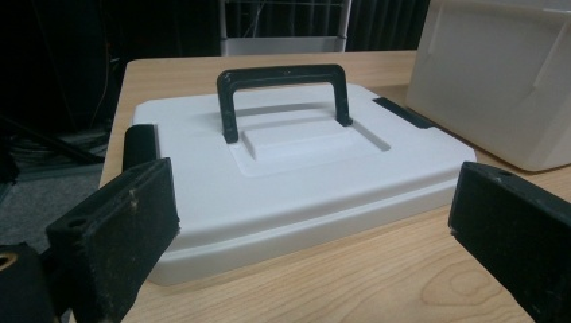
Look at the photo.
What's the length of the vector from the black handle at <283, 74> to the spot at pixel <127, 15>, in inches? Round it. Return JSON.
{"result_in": 69}
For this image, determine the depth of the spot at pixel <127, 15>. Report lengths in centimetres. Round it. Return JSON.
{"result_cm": 156}
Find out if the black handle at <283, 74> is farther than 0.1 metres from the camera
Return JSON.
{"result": true}
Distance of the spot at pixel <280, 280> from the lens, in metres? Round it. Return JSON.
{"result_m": 0.15}
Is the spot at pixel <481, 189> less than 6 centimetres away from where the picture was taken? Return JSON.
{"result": false}
